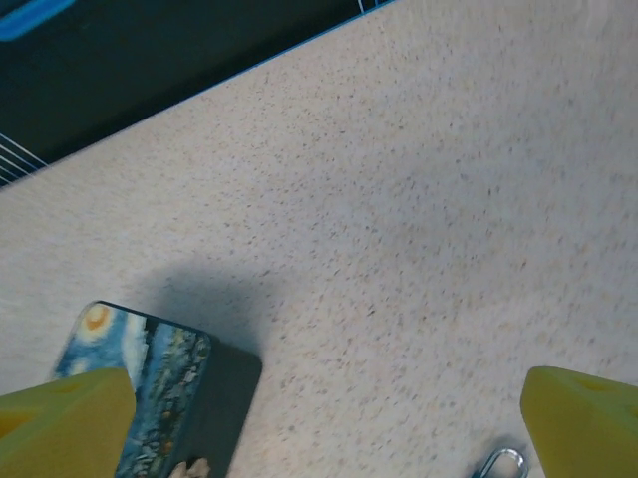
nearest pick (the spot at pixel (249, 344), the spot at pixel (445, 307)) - The spot at pixel (445, 307)
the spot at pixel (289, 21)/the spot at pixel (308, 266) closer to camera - The spot at pixel (308, 266)
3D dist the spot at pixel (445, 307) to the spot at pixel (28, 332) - 43.6 cm
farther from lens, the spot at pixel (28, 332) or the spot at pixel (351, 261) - The spot at pixel (28, 332)
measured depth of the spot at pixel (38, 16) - 42.4 cm
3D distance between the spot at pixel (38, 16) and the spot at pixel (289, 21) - 27.8 cm
